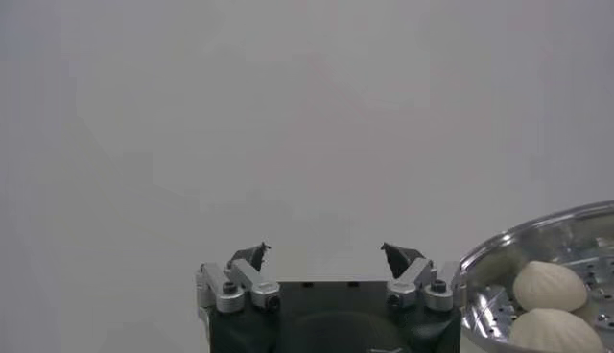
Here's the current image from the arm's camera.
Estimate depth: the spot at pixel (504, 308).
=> About 16.6 in.
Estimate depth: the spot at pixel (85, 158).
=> About 21.7 in.
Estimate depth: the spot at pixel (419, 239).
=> About 24.1 in.
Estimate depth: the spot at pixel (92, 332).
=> About 22.2 in.
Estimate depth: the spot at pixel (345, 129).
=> About 23.7 in.
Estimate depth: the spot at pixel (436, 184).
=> About 24.2 in.
